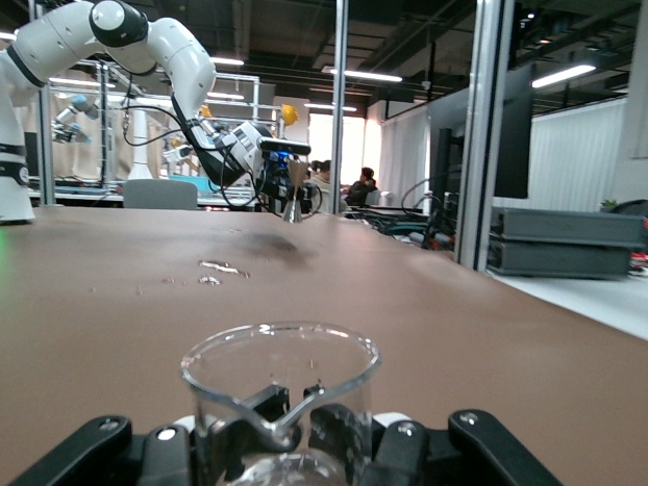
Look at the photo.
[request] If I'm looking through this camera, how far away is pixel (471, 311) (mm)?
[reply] 465
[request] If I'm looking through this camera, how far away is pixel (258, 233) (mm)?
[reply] 1052
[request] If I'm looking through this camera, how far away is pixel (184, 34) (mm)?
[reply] 880
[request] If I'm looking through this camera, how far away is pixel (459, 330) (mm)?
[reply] 401
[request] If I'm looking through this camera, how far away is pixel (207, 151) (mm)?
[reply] 825
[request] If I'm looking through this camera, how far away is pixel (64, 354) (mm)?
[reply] 306
